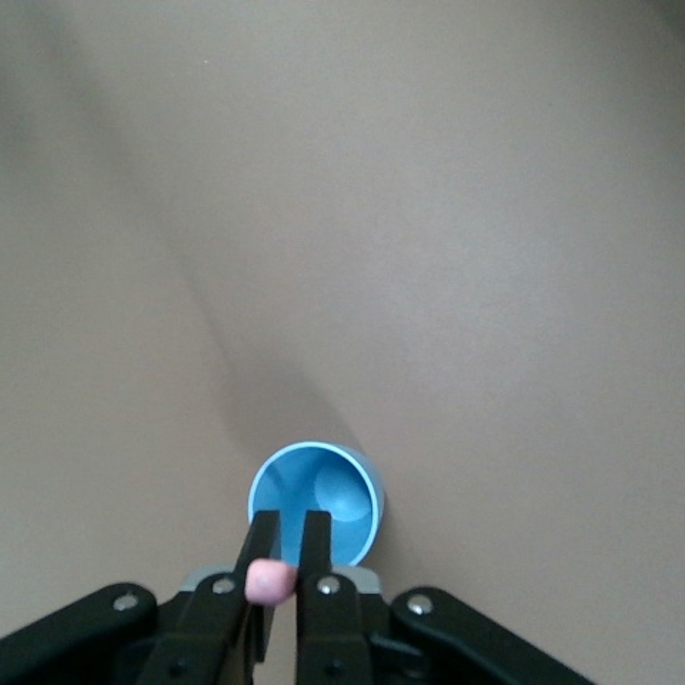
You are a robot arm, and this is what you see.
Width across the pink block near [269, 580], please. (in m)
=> 0.011
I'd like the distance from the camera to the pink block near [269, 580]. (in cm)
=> 12.1
